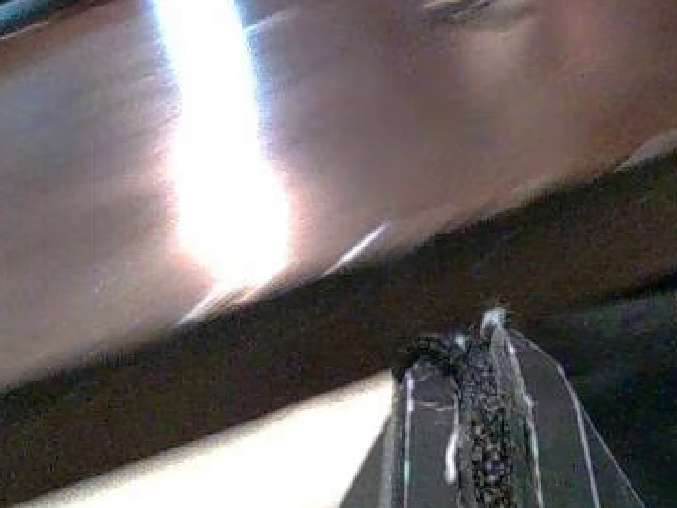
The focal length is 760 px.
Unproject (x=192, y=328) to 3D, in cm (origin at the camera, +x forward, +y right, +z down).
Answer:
(27.0, -5.1, 2.6)

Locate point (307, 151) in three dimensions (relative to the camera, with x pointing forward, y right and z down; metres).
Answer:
(0.342, -0.014, -0.046)

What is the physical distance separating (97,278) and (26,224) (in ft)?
0.25

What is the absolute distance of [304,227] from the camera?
28.9cm

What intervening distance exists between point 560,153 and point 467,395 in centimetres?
22.2

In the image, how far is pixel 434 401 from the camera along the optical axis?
8.7 cm

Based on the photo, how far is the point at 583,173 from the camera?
11.02 inches

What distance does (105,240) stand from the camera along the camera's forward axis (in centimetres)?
31.8

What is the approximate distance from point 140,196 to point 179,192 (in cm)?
2.0

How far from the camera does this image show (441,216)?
0.910 ft

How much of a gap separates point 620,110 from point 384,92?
12.0 centimetres

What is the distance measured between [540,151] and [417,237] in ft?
0.21

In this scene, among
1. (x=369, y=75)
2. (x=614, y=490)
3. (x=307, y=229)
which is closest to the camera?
(x=614, y=490)

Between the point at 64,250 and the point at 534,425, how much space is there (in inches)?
10.85

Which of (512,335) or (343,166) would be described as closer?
(512,335)

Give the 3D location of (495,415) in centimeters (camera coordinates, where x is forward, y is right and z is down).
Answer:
(8.3, 1.7, 1.8)

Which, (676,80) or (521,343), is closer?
(521,343)

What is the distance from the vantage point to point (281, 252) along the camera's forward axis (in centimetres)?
27.8

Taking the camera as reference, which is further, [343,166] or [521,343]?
[343,166]

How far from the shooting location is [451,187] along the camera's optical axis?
28.9cm

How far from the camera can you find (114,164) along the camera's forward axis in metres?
0.38

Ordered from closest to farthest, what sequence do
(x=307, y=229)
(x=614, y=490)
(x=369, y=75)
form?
(x=614, y=490)
(x=307, y=229)
(x=369, y=75)

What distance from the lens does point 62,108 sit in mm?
465
